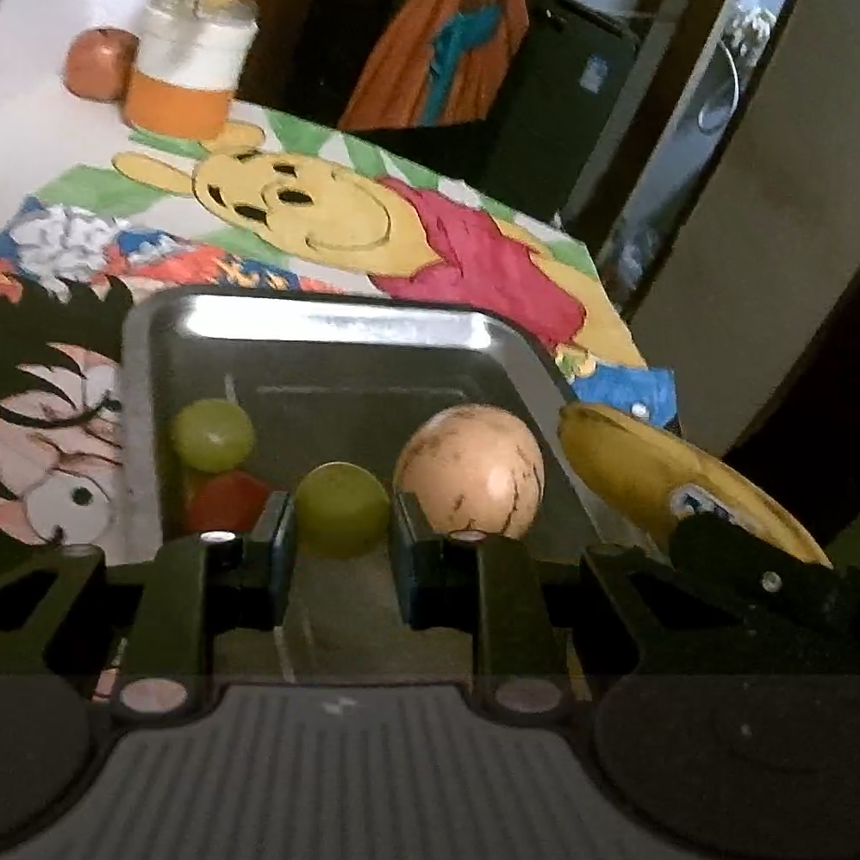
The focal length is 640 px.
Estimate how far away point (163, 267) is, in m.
0.304
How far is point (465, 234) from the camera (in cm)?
46.7
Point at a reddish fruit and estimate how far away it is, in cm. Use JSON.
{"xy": [96, 65], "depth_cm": 43.4}
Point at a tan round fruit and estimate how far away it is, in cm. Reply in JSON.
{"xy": [470, 470], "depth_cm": 20.1}
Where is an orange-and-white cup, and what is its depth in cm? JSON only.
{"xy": [190, 77], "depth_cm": 40.5}
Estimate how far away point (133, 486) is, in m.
0.193
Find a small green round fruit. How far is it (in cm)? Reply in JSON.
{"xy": [342, 506], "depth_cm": 14.4}
